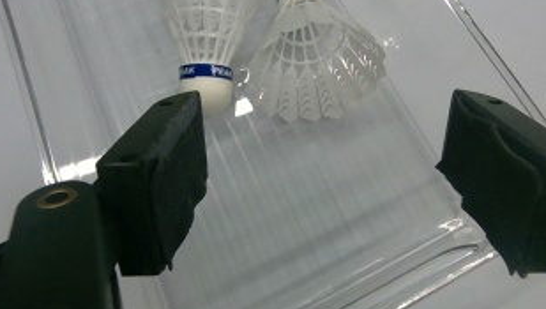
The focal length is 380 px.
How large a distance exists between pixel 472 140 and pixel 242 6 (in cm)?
12.9

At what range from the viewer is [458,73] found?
0.709 feet

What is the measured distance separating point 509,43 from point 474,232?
0.12 m

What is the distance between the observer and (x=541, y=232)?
0.07m

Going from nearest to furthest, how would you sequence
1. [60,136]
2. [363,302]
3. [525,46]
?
[363,302], [60,136], [525,46]

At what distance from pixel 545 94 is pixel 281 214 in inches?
6.73

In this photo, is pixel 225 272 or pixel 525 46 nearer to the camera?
pixel 225 272

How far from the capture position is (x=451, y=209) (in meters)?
0.19

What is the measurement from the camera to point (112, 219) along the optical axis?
0.08m

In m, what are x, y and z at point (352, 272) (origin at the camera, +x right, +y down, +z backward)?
(0.038, 0.056, -0.183)

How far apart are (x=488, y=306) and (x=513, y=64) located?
0.458ft

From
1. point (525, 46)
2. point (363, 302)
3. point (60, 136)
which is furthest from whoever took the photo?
point (525, 46)

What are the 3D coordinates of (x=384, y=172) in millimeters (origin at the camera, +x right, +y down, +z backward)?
(58, 9, -197)

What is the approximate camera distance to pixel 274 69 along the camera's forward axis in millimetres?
198

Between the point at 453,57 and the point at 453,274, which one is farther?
the point at 453,57

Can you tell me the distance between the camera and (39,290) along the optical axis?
57 millimetres

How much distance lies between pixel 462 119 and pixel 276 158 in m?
0.11

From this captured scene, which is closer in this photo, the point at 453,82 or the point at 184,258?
the point at 184,258

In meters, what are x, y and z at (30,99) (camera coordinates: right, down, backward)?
(-0.126, -0.029, -0.207)

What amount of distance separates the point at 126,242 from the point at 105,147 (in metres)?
0.13

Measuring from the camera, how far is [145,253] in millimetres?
80

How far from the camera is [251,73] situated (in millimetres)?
194

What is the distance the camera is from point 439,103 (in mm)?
210
